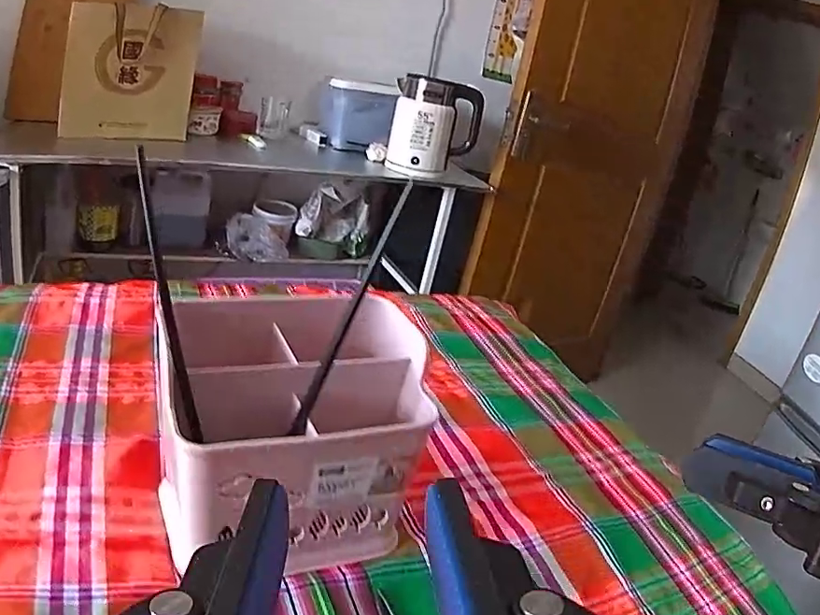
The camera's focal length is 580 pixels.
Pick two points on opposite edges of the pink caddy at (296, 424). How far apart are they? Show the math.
Actual span: about 17.3 cm
Edges: (293, 573), (300, 294)
Span in pixels = sqrt((300 - 293)^2 + (573 - 294)^2) = 279 px
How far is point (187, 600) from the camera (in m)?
0.078
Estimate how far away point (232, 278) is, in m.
1.567
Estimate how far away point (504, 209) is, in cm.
146.0
